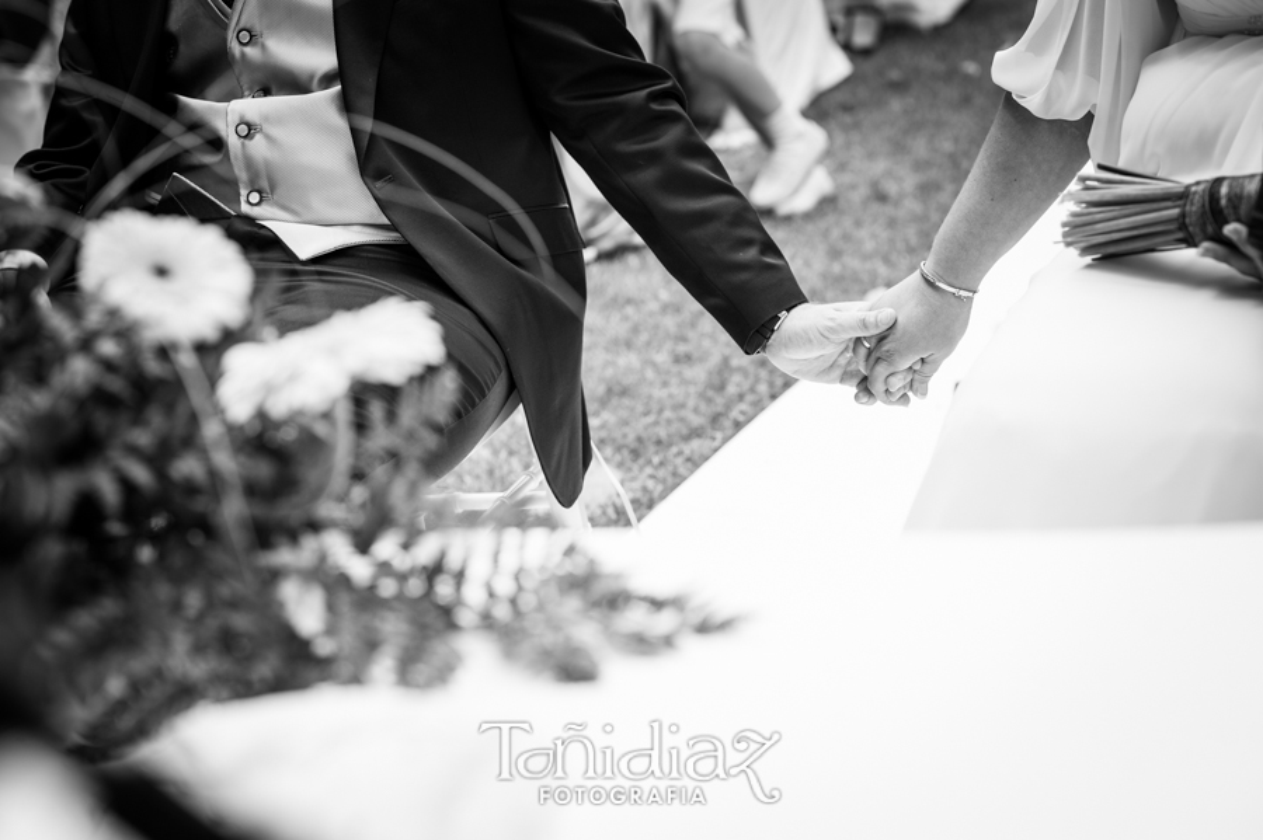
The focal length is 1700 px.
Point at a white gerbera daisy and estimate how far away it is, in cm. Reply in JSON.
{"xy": [329, 359], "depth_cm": 82.6}
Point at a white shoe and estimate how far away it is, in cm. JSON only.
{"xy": [789, 166], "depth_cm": 303.5}
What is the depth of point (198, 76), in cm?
135.5
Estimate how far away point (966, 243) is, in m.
1.439
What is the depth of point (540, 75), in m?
1.337
